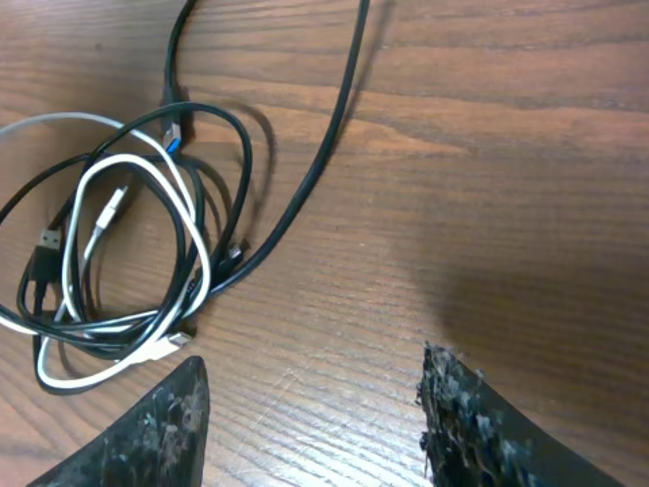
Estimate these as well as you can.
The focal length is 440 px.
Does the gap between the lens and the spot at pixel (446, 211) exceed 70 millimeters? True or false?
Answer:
True
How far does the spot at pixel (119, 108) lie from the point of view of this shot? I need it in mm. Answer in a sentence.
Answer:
That's 281 millimeters.
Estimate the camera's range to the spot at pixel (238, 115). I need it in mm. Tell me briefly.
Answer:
Around 232 millimeters.
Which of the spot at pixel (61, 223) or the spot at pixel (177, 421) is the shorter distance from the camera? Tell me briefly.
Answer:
The spot at pixel (177, 421), I think.
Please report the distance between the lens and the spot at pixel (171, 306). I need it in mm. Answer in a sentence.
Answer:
I'd say 194 millimeters.
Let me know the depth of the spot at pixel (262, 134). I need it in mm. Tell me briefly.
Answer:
Estimated at 222 millimeters.
